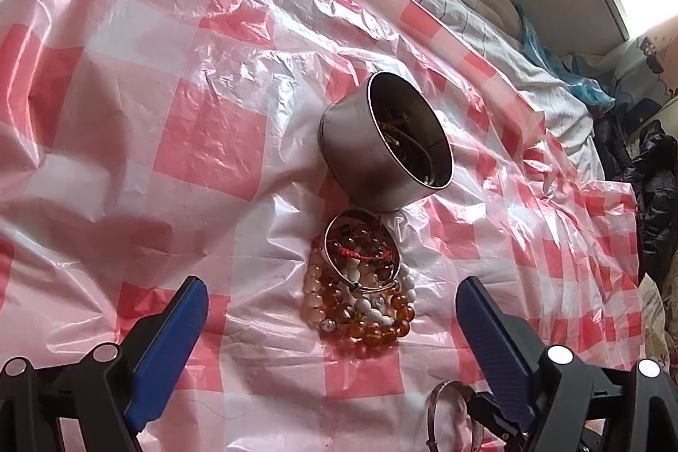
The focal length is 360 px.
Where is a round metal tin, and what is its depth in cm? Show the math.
Position in the image: (372, 162)
Edges: (355, 88), (413, 203)
Span in the image = sqrt((413 - 355)^2 + (203 - 88)^2) = 129 px
Physical span: about 8.9 cm
Depth = focal length * physical span / span in the image = 360 * 8.9 / 129 = 24.8 cm
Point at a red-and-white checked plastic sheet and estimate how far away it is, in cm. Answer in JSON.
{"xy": [101, 133], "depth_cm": 13.9}
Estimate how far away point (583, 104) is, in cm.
88.8
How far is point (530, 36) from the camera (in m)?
0.858
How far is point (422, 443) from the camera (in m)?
0.179
